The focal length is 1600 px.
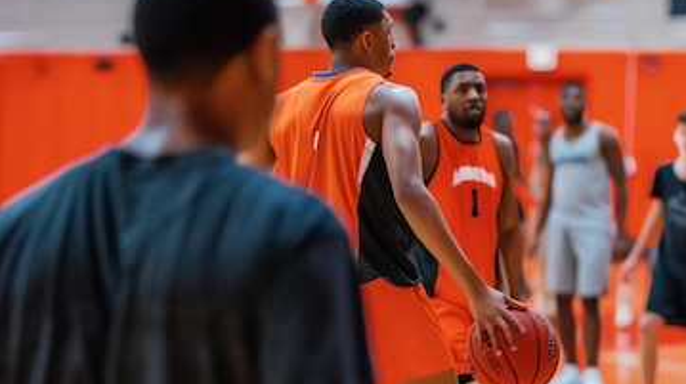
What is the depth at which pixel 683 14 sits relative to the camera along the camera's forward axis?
1994 cm

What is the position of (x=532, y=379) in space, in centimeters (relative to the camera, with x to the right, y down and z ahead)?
(58, 58, 489)

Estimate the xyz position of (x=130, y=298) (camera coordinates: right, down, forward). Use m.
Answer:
(-0.25, 0.12, 1.88)

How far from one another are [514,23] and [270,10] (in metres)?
19.4

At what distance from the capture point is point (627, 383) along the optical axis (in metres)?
10.3

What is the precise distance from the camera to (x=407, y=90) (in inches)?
188

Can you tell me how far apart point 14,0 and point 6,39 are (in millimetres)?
592

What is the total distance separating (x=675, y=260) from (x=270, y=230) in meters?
7.04

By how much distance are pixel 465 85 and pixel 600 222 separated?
4.11 meters

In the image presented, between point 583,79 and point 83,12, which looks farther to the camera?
point 83,12

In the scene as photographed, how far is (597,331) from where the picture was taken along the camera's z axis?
9.57 metres

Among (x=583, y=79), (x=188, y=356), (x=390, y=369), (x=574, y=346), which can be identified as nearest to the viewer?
(x=188, y=356)

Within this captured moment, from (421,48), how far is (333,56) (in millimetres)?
16194

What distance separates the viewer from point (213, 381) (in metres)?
1.84

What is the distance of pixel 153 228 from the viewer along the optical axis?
1.89m

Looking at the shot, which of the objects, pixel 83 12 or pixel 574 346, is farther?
pixel 83 12

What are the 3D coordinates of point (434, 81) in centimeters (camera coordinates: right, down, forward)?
(118, -142, 2054)

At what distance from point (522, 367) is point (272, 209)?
3.12m

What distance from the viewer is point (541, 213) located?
1021 cm

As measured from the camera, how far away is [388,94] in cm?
475

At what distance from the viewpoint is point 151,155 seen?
6.49 feet

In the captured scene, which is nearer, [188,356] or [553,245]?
[188,356]

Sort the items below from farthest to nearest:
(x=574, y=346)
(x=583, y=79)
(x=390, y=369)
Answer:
(x=583, y=79), (x=574, y=346), (x=390, y=369)
